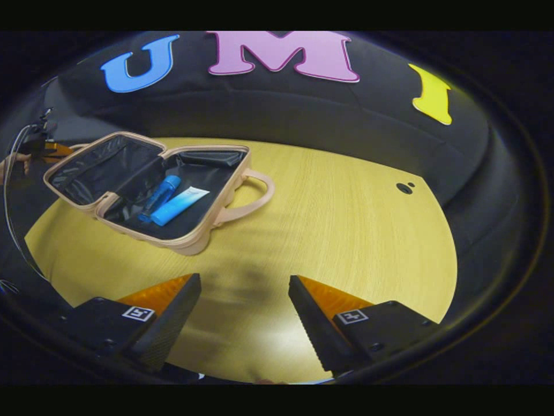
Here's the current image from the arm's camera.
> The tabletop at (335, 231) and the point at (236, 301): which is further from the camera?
the tabletop at (335, 231)
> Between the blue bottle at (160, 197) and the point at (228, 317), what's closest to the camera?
the point at (228, 317)
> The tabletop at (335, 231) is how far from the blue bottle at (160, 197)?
14.5 inches
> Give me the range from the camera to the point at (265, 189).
15.9 inches
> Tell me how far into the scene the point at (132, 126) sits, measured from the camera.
19.8 inches
